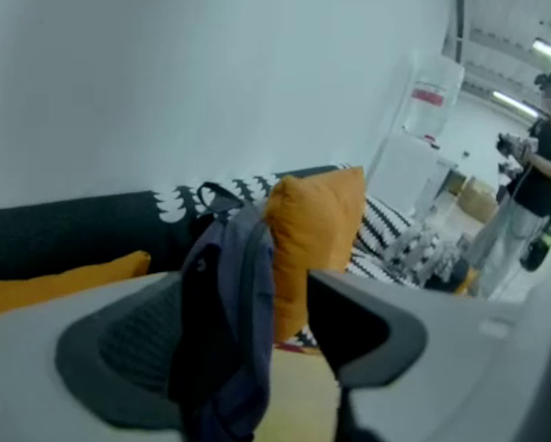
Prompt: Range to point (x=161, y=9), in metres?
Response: 0.170 m.

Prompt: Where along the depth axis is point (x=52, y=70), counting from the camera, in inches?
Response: 5.0 in.

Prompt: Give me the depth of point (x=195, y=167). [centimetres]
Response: 41.2 cm.

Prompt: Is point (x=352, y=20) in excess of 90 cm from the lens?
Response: No.

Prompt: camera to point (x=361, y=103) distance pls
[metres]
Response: 0.739 m.

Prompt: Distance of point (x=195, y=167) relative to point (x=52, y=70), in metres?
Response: 0.311 m.

